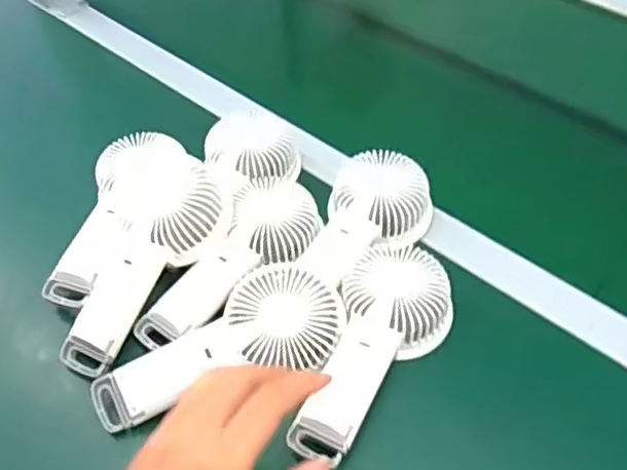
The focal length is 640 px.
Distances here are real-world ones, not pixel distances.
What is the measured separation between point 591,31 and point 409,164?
0.32 meters

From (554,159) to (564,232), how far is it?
0.08 meters

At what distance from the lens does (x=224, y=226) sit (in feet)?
1.67

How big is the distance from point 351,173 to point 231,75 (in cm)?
74.0

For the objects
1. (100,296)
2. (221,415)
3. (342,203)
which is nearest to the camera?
(221,415)

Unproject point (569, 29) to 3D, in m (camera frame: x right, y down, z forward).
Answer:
(0.286, -0.229, 0.715)

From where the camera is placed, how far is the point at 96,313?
47.9cm

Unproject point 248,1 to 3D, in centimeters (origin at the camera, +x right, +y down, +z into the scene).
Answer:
(-11.6, -41.6, 114.2)

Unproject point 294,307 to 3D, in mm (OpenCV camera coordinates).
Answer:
(-13, 50, 447)

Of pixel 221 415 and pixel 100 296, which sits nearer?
pixel 221 415

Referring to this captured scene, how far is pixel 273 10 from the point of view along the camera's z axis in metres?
1.16

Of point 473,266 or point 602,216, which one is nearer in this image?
point 473,266

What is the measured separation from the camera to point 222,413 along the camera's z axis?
32.8 centimetres

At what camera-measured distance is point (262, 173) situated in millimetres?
571

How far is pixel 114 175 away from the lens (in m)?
0.56

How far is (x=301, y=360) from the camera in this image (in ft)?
1.46

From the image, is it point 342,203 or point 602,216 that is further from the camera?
point 602,216

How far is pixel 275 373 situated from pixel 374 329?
0.436 feet

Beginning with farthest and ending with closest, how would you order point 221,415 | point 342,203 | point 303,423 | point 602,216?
point 602,216, point 342,203, point 303,423, point 221,415

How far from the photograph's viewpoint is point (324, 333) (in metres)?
0.46

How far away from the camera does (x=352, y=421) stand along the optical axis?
0.43 m

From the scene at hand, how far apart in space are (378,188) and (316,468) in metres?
0.25

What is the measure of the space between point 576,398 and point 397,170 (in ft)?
0.73
